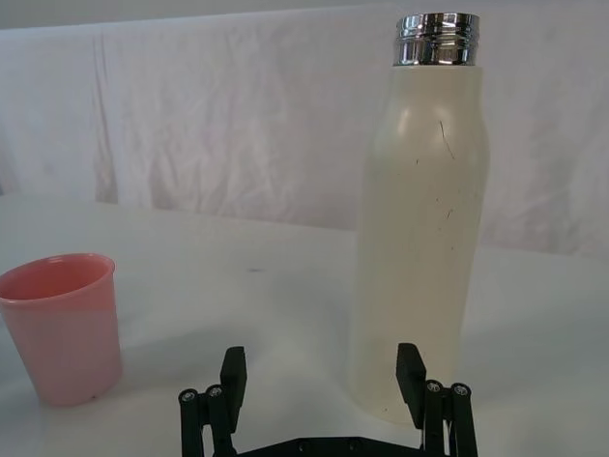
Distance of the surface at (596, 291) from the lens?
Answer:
38.6 cm
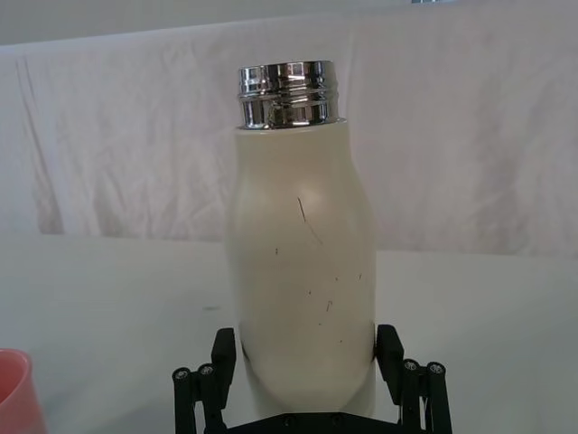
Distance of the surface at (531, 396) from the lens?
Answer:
25.3 cm
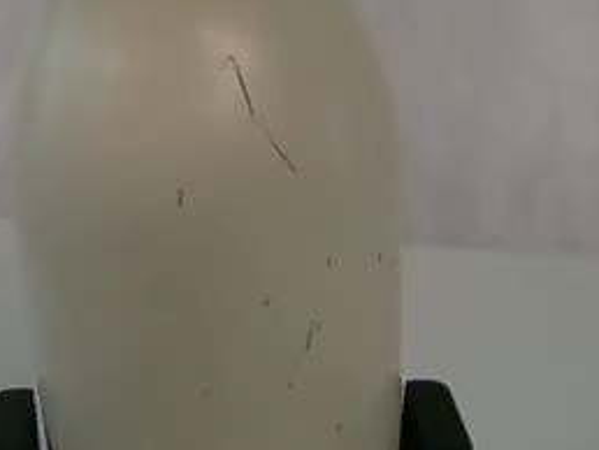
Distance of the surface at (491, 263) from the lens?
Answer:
47.2 cm
